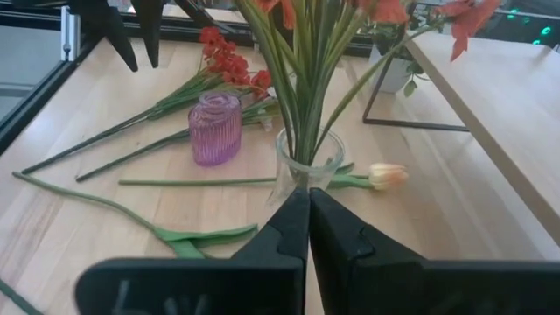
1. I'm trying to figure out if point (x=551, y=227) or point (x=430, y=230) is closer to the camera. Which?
point (x=551, y=227)
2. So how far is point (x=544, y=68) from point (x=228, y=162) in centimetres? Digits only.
37.4
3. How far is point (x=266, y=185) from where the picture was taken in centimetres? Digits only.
33.7
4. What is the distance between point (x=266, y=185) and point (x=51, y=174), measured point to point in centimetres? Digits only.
23.7
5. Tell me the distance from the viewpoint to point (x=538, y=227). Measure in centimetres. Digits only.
34.1
